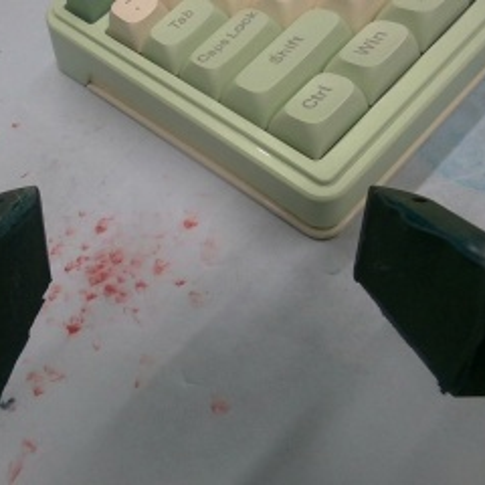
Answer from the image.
the ctrl key @ [326, 106], width
~1.6 centimeters
Give an estimate of the distance between the ctrl key @ [326, 106] and the keyboard @ [298, 89].
~1.3 centimeters
Measure longest side of the ctrl key @ [326, 106].
~2.3 centimeters
